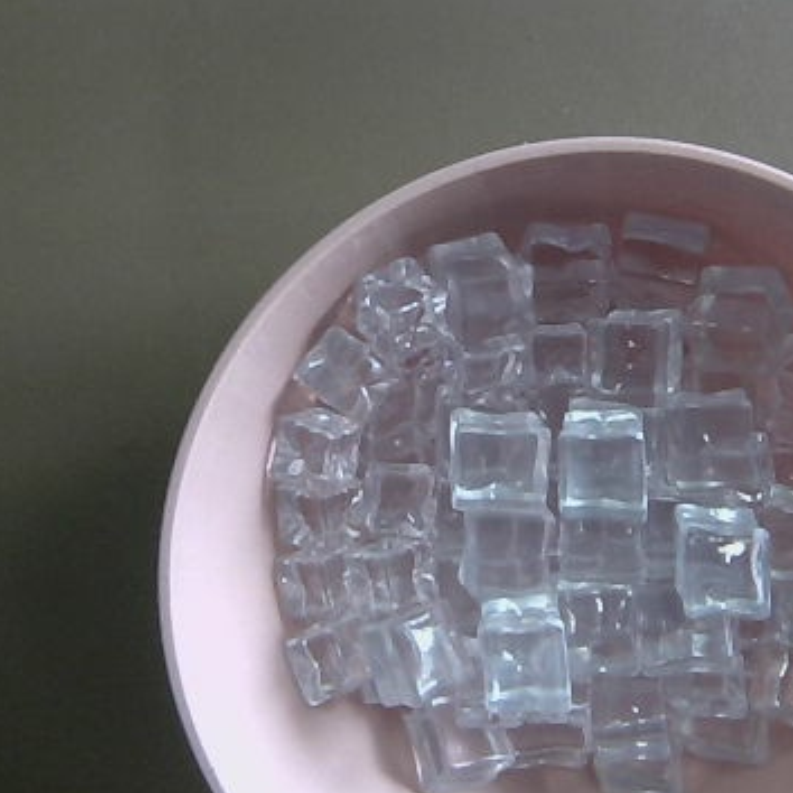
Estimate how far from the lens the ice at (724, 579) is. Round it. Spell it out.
Twenty-seven centimetres.
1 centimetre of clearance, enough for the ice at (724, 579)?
No.
